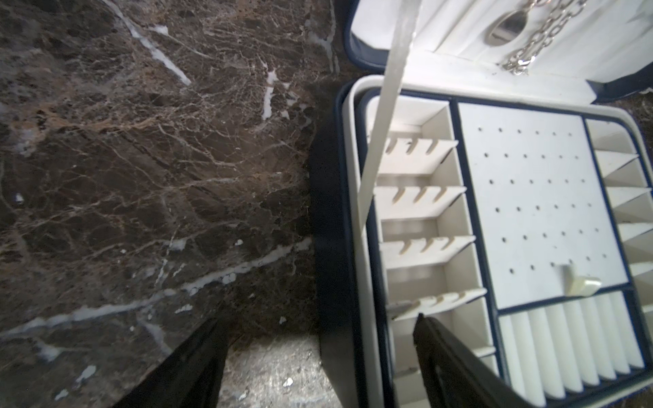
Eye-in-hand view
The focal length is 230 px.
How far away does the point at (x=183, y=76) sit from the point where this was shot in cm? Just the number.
15.6

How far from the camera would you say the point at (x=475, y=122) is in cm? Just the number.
12.3

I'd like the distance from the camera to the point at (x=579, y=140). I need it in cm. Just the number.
14.4

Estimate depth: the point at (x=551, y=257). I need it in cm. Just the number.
11.9

